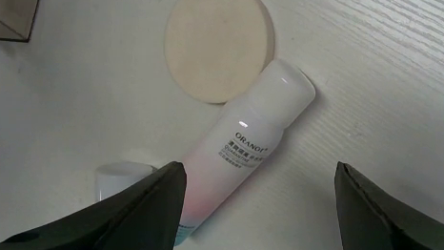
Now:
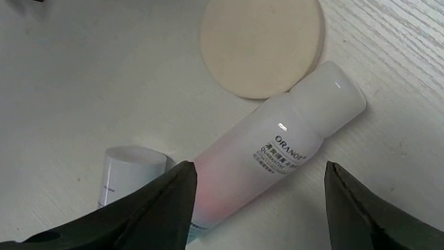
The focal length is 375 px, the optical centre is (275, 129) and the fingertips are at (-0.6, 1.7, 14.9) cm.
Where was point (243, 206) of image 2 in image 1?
[222, 202]
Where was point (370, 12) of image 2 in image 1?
[311, 9]
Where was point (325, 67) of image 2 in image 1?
[272, 65]
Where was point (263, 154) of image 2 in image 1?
[227, 151]
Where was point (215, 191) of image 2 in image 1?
[194, 191]
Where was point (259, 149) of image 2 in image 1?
[223, 147]
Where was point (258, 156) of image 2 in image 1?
[223, 153]
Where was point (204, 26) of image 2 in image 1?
[167, 43]
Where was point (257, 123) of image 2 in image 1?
[219, 124]
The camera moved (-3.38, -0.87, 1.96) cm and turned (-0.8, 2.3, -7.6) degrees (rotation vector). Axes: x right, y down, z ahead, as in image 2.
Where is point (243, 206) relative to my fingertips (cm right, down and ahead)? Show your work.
Match in image 1: (222, 202)
Lens distortion: small
Without the rotation = (222, 202) rotated by (0.8, -2.3, 7.6) degrees = (198, 188)
Shift in x = 198 - 243 = -45 px
Pixels from centre = 198 - 275 = -77 px
Depth = (focal length · move right - pixels from centre · move ahead) / shift = (375 · (-3.38) - (-77) · 1.96) / (-45) = (-1267.5 - (-150.92)) / (-45) = -1116.58 / (-45) = 24.8 cm
Right of the camera = (x - centre x) · depth / focal length = (243 - 275) · 24.8 / 375 = -2.1 cm
Down from the camera = (y - centre y) · depth / focal length = (206 - 129) · 24.8 / 375 = 5.1 cm
From the fingertips = (right, down, depth) - fingertips = (-2.1, 5.1, 24.8) - (-0.6, 1.7, 14.9) = (-1.5, 3.4, 9.9) cm
Between the fingers? no
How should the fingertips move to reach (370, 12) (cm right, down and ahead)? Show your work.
Match in image 1: (311, 9)
Lens distortion: small
Without the rotation = (311, 9) rotated by (0.8, -2.3, 7.6) degrees = (312, 9)
Shift in x = 312 - 370 = -58 px
Pixels from centre = 312 - 275 = 37 px
Depth = (focal length · move right - pixels from centre · move ahead) / shift = (375 · (-3.38) - 37 · 1.96) / (-58) = (-1267.5 - 72.52) / (-58) = -1340.02 / (-58) = 23.1 cm
Right of the camera = (x - centre x) · depth / focal length = (370 - 275) · 23.1 / 375 = 5.9 cm
Down from the camera = (y - centre y) · depth / focal length = (12 - 129) · 23.1 / 375 = -7.2 cm
From the fingertips = (right, down, depth) - fingertips = (5.9, -7.2, 23.1) - (-0.6, 1.7, 14.9) = (6.5, -8.9, 8.2) cm
Between the fingers? no
